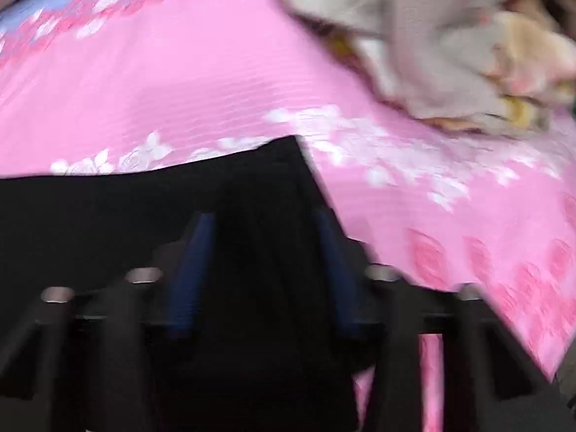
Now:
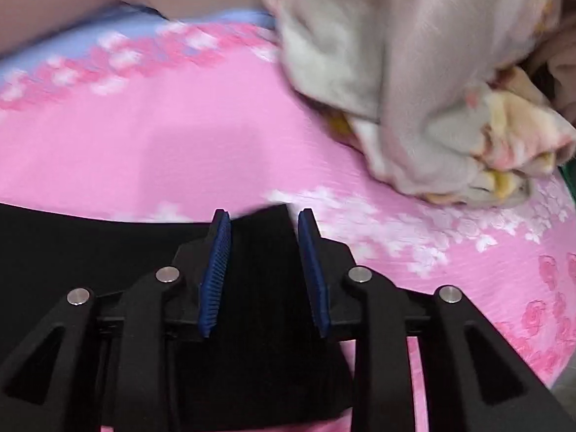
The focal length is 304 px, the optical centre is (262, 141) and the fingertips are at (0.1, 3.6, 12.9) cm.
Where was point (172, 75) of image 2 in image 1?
[157, 9]
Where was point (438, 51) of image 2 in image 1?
out of view
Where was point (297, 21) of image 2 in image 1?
out of view
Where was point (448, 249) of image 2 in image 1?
[468, 180]
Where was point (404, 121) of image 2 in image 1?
[411, 34]
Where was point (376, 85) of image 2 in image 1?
out of view
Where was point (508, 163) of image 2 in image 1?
[525, 87]
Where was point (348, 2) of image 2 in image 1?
out of view
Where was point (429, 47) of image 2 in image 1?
out of view
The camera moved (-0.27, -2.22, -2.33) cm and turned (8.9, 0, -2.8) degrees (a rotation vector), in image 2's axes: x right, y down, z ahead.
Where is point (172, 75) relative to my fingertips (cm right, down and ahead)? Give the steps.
Same point in image 1: (157, 9)
Lens distortion: too large to triangulate
Estimated depth ≈ 29.7 cm
Right of the camera ≈ -9.2 cm
Down from the camera ≈ -6.7 cm
From the fingertips = (right, down, depth) - fingertips = (-9.2, -6.7, 29.7) - (0.1, 3.6, 12.9) = (-9.3, -10.3, 16.8) cm
Would closing now pinch that exact spot? no
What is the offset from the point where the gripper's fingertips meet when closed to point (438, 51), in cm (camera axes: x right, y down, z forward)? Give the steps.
Same point in image 1: out of view, so can't triangulate
Estimated depth ≈ 15.6 cm
Right of the camera ≈ 10.7 cm
Down from the camera ≈ -5.4 cm
From the fingertips = (right, down, depth) - fingertips = (10.7, -5.4, 15.6) - (0.1, 3.6, 12.9) = (10.6, -9.0, 2.7) cm
Would closing now pinch that exact spot? no
